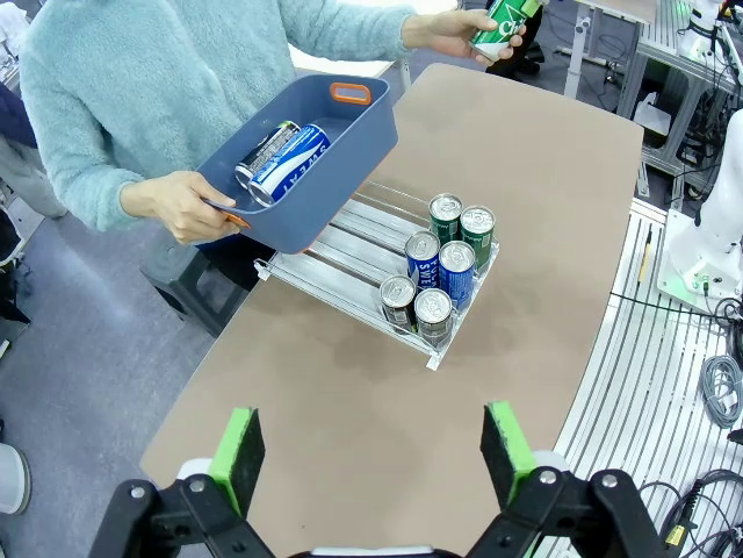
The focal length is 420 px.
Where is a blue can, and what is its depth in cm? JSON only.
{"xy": [303, 150], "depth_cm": 56.7}
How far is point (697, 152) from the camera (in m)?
1.584
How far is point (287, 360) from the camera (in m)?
0.695
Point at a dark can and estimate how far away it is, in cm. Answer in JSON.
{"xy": [396, 290], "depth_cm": 58.8}
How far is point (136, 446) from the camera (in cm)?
153.2
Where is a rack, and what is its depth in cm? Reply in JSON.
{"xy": [356, 252], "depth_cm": 77.1}
